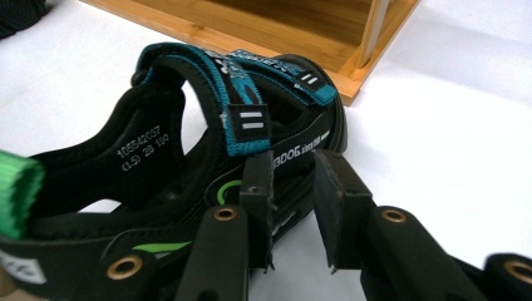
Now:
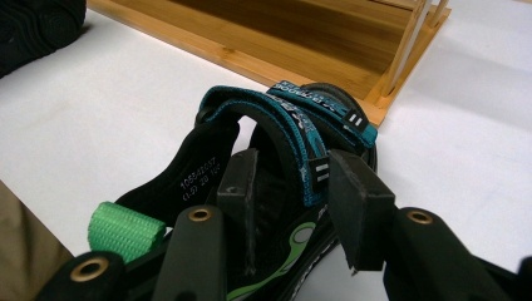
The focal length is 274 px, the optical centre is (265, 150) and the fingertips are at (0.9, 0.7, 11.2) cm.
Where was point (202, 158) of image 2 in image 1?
[143, 126]
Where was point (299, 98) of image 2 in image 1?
[248, 61]
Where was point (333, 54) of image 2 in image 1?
[306, 27]
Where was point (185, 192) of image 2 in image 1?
[124, 161]
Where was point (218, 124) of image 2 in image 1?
[154, 86]
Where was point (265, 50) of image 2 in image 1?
[236, 26]
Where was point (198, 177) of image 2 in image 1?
[140, 146]
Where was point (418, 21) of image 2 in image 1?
out of view
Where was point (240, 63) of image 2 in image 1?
[209, 40]
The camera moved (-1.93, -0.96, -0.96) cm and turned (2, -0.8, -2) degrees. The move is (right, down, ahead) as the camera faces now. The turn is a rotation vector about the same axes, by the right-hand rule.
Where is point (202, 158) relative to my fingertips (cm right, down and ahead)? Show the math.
In image 1: (143, 126)
Lens distortion: small
Without the rotation = (143, 126) rotated by (-2, 0.8, 2) degrees = (149, 132)
Parallax in x = 149 - 202 = -53 px
Pixels from centre = 149 - 265 = -116 px
Depth = (focal length · move right - pixels from centre · move ahead) / parallax = (274 · (-1.93) - (-116) · (-0.96)) / (-53) = (-528.82 - 111.36) / (-53) = -640.18 / (-53) = 12.1 cm
Right of the camera = (x - centre x) · depth / focal length = (202 - 265) · 12.1 / 274 = -2.8 cm
Down from the camera = (y - centre y) · depth / focal length = (158 - 150) · 12.1 / 274 = 0.4 cm
From the fingertips = (right, down, depth) - fingertips = (-2.8, 0.4, 12.1) - (0.9, 0.7, 11.2) = (-3.7, -0.3, 0.9) cm
Between the fingers? maybe
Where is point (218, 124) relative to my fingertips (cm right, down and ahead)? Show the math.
In image 1: (154, 86)
Lens distortion: small
Without the rotation = (154, 86) rotated by (-2, 0.8, 2) degrees = (161, 93)
Parallax in x = 161 - 218 = -57 px
Pixels from centre = 161 - 265 = -104 px
Depth = (focal length · move right - pixels from centre · move ahead) / parallax = (274 · (-1.93) - (-104) · (-0.96)) / (-57) = (-528.82 - 99.84) / (-57) = -628.66 / (-57) = 11.0 cm
Right of the camera = (x - centre x) · depth / focal length = (218 - 265) · 11.0 / 274 = -1.9 cm
Down from the camera = (y - centre y) · depth / focal length = (124 - 150) · 11.0 / 274 = -1.0 cm
From the fingertips = (right, down, depth) - fingertips = (-1.9, -1.0, 11.0) - (0.9, 0.7, 11.2) = (-2.8, -1.7, -0.2) cm
Between the fingers? maybe
